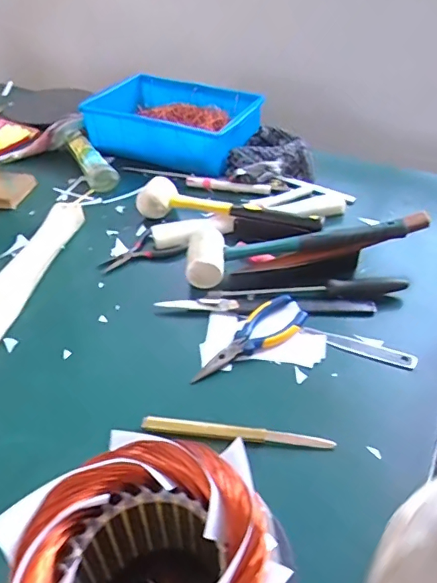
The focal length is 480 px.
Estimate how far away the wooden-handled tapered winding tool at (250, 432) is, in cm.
46.2
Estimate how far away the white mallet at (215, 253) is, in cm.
63.3
